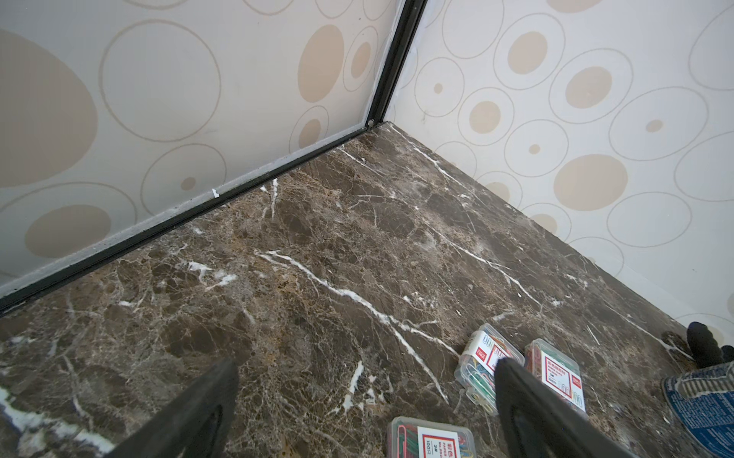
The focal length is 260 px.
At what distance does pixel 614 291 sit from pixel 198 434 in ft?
2.068

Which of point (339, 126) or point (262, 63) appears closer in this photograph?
point (262, 63)

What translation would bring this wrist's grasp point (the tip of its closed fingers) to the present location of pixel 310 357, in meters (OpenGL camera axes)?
(-0.048, -0.058, -0.134)

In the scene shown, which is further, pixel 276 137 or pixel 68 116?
pixel 276 137

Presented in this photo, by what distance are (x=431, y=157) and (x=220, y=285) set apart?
454mm

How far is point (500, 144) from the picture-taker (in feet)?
1.731

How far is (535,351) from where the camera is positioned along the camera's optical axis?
29.0cm

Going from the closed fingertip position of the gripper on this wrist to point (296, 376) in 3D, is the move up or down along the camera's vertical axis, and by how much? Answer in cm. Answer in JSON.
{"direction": "down", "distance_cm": 6.6}

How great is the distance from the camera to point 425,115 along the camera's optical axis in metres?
0.578

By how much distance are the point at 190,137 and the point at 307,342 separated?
24.8 centimetres

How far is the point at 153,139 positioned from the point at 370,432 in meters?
0.328

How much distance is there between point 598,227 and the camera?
50.4 centimetres

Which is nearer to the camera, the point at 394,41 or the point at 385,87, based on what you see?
the point at 394,41

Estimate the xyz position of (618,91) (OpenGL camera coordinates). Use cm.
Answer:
(40.6, 20.5, -40.9)

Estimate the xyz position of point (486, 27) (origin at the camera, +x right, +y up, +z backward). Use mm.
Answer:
(218, 336, -457)

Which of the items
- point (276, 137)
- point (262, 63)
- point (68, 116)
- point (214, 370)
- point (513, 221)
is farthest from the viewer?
point (513, 221)

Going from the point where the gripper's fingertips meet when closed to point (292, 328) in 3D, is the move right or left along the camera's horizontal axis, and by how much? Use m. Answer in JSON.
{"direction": "left", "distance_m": 0.067}

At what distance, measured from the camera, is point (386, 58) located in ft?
1.765

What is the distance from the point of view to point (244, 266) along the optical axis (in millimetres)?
260

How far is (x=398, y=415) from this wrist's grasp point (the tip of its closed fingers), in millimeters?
167

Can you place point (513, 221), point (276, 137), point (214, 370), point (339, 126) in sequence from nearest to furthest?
point (214, 370) → point (276, 137) → point (513, 221) → point (339, 126)

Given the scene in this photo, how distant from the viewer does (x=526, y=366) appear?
0.293 metres

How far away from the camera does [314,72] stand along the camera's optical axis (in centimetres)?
39.3

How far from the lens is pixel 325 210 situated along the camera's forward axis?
347 mm

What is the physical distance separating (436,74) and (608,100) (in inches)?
11.61

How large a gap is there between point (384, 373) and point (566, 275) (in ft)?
1.273

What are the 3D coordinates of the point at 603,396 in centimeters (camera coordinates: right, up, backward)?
(28.8, -19.0, -30.8)
